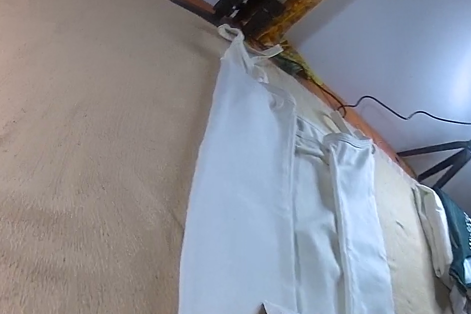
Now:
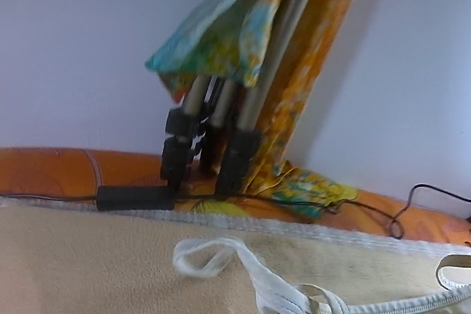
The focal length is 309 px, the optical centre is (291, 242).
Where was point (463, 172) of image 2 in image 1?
[404, 101]
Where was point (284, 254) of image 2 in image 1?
[271, 72]
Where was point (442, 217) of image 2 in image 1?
[377, 137]
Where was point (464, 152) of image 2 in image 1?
[408, 91]
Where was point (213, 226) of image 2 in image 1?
hidden
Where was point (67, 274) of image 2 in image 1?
[150, 16]
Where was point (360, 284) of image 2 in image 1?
[310, 111]
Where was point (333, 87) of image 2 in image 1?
[336, 7]
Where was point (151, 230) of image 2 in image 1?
[202, 24]
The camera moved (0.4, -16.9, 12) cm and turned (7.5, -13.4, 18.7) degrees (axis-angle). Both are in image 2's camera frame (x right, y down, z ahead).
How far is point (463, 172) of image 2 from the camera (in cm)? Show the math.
Match in image 1: (404, 101)
Lens distortion: too large to triangulate
Depth: about 38.5 cm
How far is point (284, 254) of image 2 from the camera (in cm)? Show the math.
Match in image 1: (271, 72)
Lens distortion: too large to triangulate
Depth: about 25.0 cm
